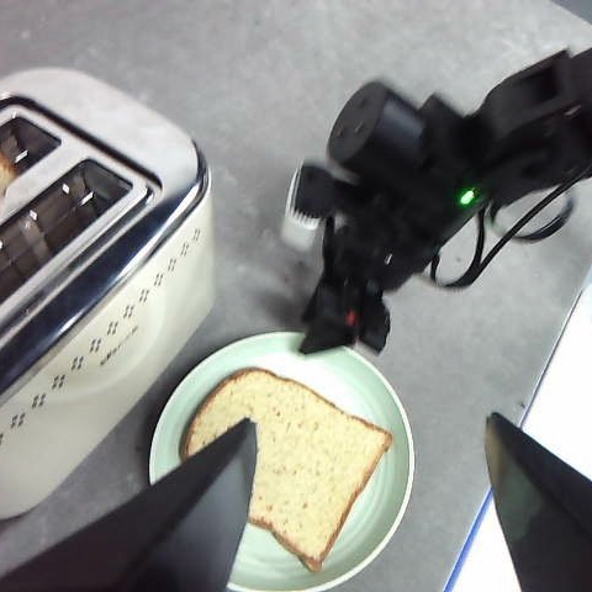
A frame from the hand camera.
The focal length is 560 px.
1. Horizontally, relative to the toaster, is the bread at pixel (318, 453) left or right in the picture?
Right
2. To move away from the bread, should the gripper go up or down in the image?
Up
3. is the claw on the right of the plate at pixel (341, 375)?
Yes
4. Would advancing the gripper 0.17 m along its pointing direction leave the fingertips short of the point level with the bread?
Yes
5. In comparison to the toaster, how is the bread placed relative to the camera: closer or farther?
Farther
